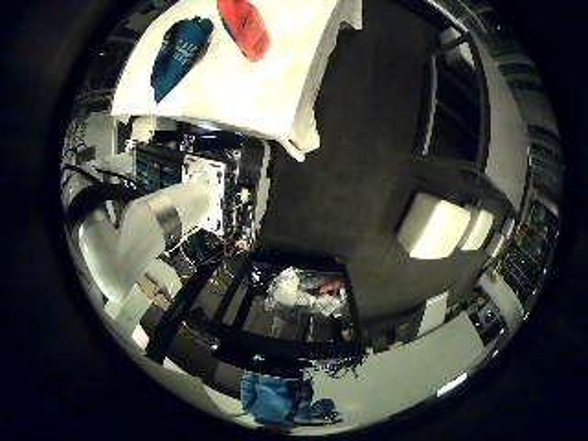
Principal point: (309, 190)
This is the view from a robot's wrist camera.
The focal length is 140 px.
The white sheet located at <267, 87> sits 29 cm from the camera.
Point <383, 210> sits 111 cm from the camera.
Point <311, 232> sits 113 cm from the camera.
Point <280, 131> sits 32 cm from the camera.
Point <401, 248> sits 124 cm from the camera.
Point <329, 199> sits 106 cm from the camera.
